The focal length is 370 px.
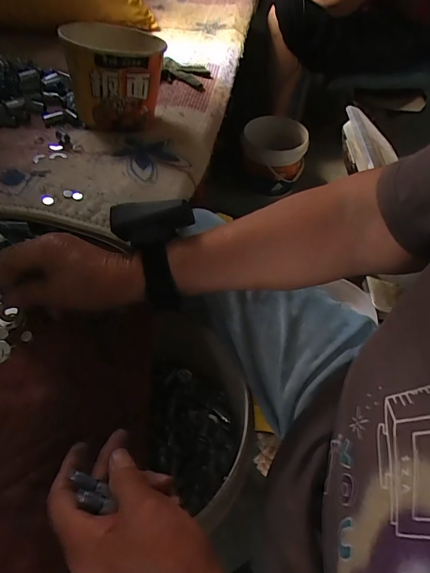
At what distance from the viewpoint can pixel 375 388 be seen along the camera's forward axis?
211 millimetres

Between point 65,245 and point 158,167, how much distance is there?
0.213 meters

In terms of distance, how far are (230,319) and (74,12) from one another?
0.810m

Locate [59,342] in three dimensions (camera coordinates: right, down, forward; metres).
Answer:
(-0.137, 0.049, 0.329)

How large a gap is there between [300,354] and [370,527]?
0.227 m

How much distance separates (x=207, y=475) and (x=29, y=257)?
0.351 metres

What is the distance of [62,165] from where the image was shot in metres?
0.468

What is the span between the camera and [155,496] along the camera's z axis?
23.1cm

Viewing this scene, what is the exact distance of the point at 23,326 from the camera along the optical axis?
338 millimetres

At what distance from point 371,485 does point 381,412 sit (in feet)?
0.121

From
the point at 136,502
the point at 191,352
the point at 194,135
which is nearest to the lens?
the point at 136,502

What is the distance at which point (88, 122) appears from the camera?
0.551 metres

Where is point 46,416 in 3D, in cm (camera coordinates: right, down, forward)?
(-13.3, 10.3, 29.3)

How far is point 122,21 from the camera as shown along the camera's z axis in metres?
0.832

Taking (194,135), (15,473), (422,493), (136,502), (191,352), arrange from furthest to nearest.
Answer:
(191,352), (194,135), (15,473), (136,502), (422,493)

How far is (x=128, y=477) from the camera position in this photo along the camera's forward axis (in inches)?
9.73

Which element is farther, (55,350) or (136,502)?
(55,350)

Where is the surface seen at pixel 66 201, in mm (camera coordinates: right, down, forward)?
(-164, -94, 411)

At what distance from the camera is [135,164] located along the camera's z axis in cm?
47.1

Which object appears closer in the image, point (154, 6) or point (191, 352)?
point (191, 352)

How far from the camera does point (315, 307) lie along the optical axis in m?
0.424

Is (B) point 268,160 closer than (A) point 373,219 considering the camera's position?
No

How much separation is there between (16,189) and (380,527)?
44.7cm
